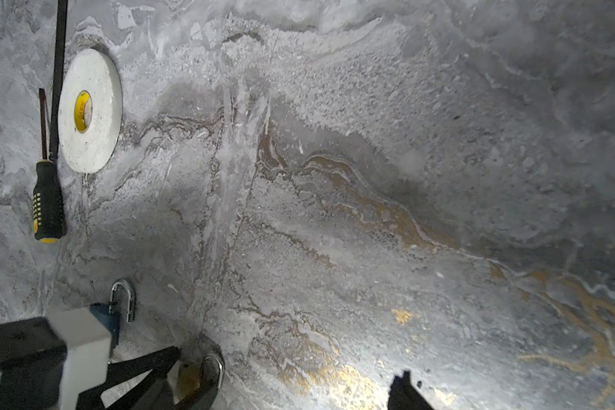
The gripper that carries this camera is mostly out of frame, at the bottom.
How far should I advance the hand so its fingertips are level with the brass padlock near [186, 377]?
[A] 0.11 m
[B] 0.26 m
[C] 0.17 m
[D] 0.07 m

[A]

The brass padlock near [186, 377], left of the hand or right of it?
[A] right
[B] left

[B]

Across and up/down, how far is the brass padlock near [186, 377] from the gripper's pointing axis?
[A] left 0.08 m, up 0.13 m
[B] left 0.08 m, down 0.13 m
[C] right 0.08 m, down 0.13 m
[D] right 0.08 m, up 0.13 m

[B]

